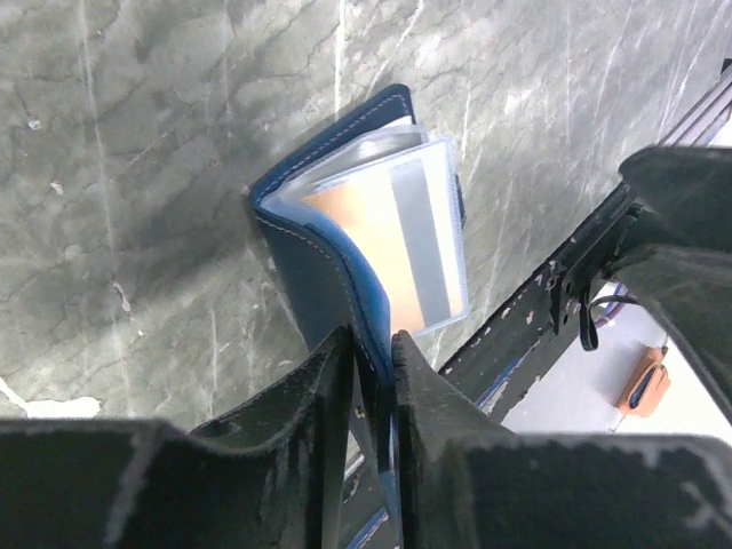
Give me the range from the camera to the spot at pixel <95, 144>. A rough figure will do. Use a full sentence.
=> The camera depth at the spot at pixel <95, 144> is 13 cm.
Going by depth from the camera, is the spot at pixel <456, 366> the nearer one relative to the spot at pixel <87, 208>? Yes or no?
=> no
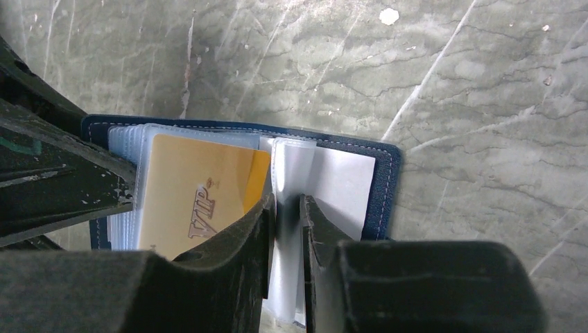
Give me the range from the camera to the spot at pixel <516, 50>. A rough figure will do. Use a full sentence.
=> The camera depth at the spot at pixel <516, 50> is 11 cm.
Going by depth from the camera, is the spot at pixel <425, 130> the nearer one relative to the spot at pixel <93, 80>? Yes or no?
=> yes
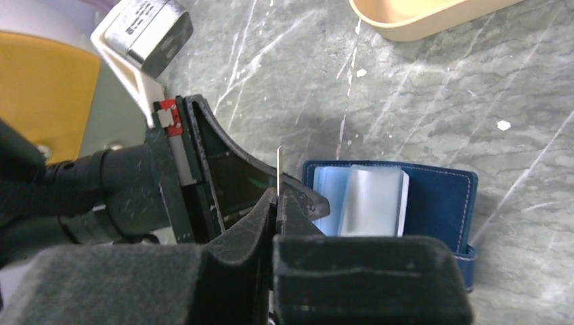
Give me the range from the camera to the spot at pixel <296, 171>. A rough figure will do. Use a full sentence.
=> The camera depth at the spot at pixel <296, 171> is 29 cm.
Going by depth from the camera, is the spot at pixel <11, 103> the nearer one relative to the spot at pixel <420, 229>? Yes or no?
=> no
